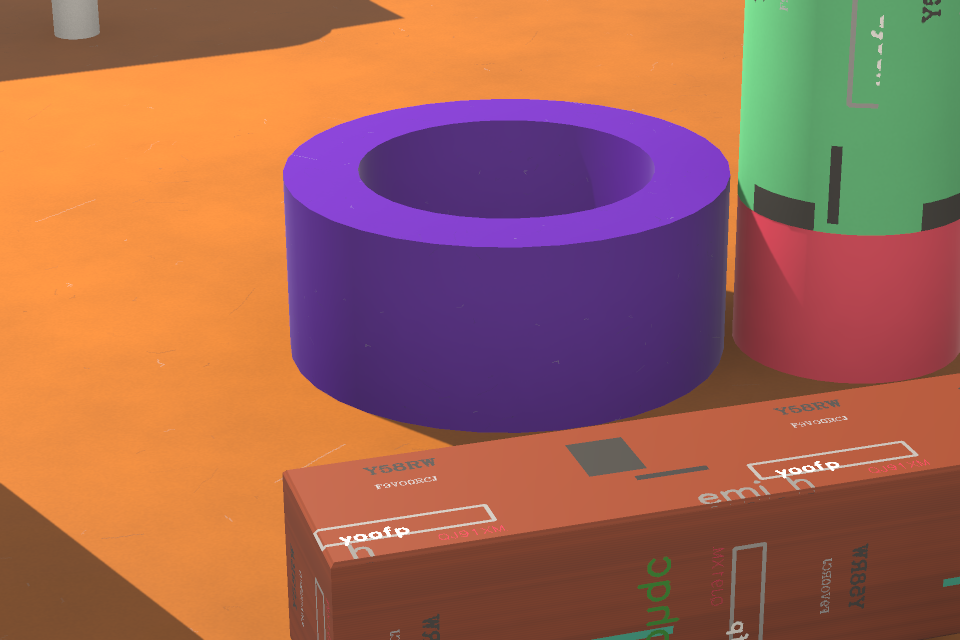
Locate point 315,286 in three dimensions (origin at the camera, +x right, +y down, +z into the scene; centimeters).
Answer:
(-4.1, -0.8, 55.5)

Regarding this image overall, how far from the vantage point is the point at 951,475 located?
439mm

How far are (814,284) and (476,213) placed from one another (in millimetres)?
106

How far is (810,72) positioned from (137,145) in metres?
0.28

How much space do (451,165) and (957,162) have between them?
13.9 centimetres

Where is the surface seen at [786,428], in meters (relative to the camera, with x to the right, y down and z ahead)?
(0.062, 0.022, 0.455)

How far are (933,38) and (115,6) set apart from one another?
0.45 meters

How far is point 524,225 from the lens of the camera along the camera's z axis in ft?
1.76

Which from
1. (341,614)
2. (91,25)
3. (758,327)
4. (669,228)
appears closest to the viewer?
(341,614)

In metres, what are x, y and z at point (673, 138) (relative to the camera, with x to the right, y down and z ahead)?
(0.051, -0.048, 0.596)

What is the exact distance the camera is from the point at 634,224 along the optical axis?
53.7cm

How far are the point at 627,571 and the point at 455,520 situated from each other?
0.113 feet

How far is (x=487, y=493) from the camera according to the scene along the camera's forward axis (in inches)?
16.94

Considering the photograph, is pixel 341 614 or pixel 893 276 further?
pixel 893 276

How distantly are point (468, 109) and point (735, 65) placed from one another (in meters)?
0.23

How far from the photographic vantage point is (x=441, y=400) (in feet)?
1.78

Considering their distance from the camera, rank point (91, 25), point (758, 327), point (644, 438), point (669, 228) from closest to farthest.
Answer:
point (644, 438), point (669, 228), point (758, 327), point (91, 25)

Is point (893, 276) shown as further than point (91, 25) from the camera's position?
No

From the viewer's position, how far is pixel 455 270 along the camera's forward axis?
52.8 centimetres

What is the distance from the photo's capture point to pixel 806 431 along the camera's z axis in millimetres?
454

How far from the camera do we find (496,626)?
1.381 ft

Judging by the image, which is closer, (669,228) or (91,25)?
(669,228)

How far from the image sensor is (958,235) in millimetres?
563
